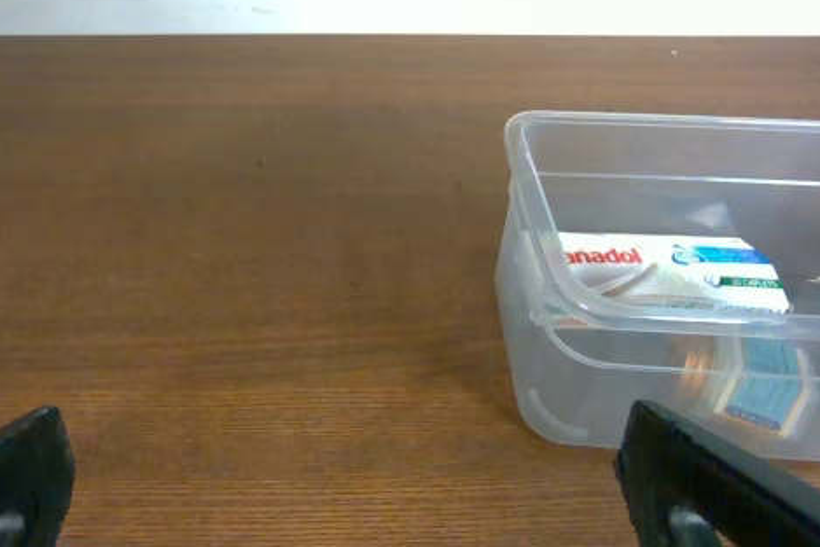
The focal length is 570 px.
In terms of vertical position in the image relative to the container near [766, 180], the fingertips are further down.
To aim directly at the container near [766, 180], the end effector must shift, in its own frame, down.
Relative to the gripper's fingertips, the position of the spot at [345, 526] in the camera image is lower.
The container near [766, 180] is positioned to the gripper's right.
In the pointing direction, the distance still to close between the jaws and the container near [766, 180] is 8.4 inches.
